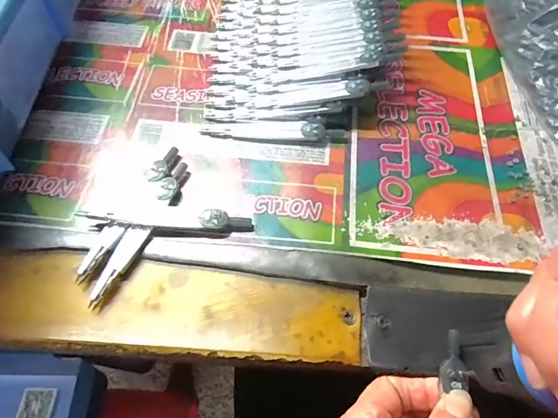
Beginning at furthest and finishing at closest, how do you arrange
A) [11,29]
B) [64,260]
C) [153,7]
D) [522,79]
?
[153,7], [522,79], [11,29], [64,260]

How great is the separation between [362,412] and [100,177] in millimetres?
233

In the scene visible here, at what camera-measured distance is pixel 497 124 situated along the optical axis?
0.32 metres

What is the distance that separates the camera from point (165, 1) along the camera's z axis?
15.90 inches

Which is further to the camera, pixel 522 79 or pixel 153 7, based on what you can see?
pixel 153 7

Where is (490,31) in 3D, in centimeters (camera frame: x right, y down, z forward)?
(20.5, -17.3, 37.2)

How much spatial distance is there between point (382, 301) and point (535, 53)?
0.25 m

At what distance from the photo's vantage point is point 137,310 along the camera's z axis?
0.804 feet

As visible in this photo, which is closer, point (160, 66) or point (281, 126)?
point (281, 126)

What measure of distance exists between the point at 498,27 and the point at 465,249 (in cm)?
23.7

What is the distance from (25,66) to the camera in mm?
307

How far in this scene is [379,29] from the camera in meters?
0.33

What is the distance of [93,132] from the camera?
318 millimetres

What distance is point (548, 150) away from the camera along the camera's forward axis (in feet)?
1.00

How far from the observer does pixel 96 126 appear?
0.32 m

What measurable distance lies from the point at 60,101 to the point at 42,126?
0.03 metres

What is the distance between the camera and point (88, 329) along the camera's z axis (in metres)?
0.24

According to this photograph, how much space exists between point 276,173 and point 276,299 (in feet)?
0.32

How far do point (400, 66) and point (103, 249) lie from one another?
0.943 feet

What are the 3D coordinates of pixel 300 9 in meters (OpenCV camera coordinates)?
(0.020, -0.183, 0.362)

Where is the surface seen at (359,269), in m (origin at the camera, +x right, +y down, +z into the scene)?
(0.053, 0.039, 0.254)

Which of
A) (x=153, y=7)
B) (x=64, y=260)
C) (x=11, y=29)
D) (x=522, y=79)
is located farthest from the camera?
(x=153, y=7)
